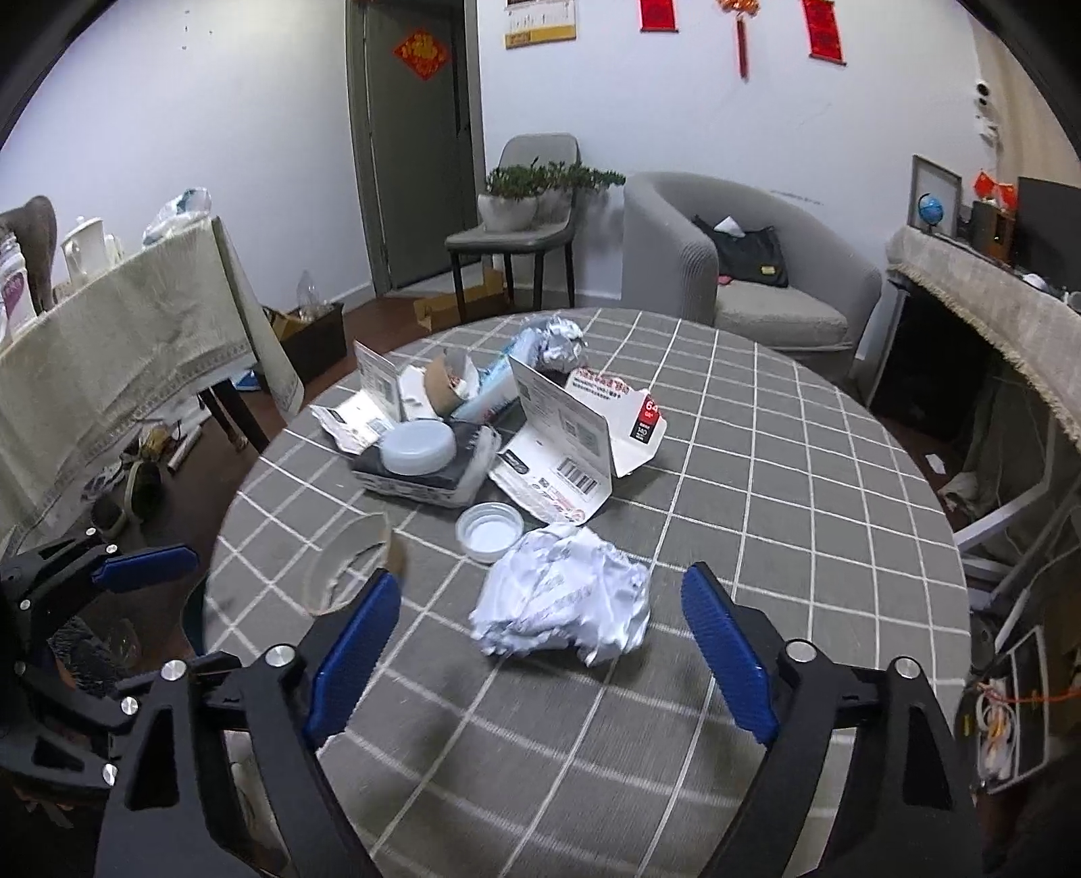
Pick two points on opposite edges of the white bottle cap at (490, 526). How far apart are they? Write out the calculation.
Actual size ≈ 3.3 cm
Edge pixels: (463, 551), (513, 506)
Size in the image = sqrt((513 - 463)^2 + (551 - 506)^2) = 67 px
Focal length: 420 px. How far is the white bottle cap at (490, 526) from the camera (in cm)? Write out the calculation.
Distance from the camera = focal length * actual size / size in the image = 420 * 3.3 / 67 = 20.7 cm
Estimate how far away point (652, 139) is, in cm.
118.4
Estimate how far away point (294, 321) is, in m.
1.35
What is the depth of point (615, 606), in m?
0.13
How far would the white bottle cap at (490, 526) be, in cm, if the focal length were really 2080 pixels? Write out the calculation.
Distance from the camera = focal length * actual size / size in the image = 2080 * 3.3 / 67 = 102.4 cm
